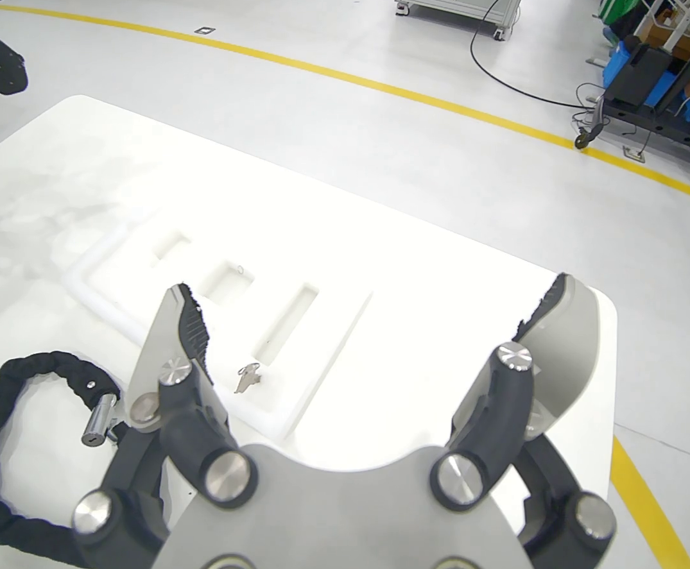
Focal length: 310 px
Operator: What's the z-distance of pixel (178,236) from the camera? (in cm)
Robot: 37 centimetres
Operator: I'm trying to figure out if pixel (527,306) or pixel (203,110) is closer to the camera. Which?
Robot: pixel (527,306)
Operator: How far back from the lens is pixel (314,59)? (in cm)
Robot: 183 centimetres
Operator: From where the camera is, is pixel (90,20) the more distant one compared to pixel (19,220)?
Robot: yes
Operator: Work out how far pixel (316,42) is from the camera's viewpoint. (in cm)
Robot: 195 centimetres
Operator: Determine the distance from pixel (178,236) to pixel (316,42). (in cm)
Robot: 223 centimetres
